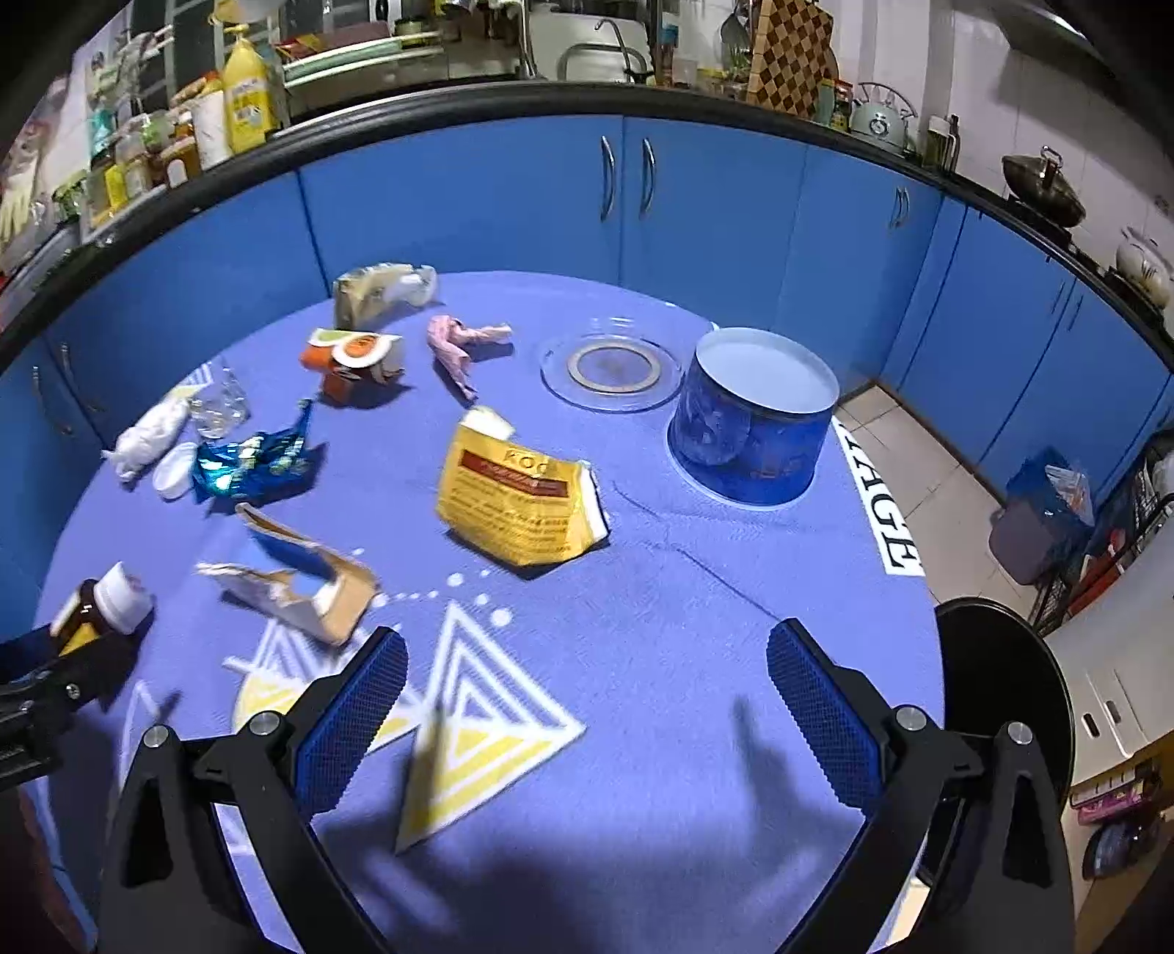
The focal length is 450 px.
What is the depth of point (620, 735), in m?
0.134
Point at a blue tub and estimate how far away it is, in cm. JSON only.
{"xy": [748, 428], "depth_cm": 17.4}
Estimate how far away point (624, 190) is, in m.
0.472
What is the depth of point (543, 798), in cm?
11.9
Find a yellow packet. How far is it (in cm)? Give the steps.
Position in the image: (523, 505)
Edges: (446, 457), (597, 541)
Apparent span = √((597 - 446)² + (541 - 457)²) = 173 px
True span ≈ 6.8 cm
Distance = focal length × true span / apparent span = 450 × 6.8 / 173 = 17.7 cm
